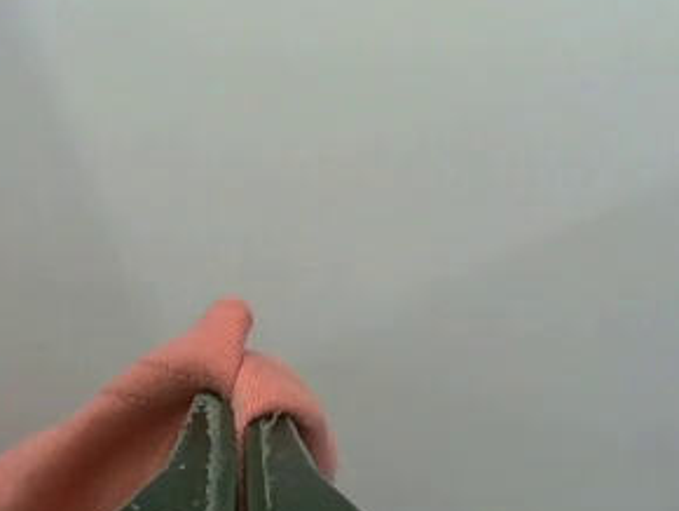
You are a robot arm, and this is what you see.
| which farther the spot at x=90, y=153 or the spot at x=422, y=29 | the spot at x=90, y=153 |
| real distance the spot at x=619, y=186 to the spot at x=43, y=256 | 660 millimeters |
| 3D distance between the spot at x=64, y=371 and the spot at x=38, y=326 | 64 millimeters |
| the spot at x=64, y=371 rearward offset from the spot at x=619, y=186 | 277 millimeters |
| the spot at x=29, y=329–the spot at x=422, y=29 distance | 607 millimeters |
| distance from camera to the spot at x=29, y=329 | 1119 millimeters |
| sensor-to-spot at x=38, y=326 distance | 1114 millimeters |
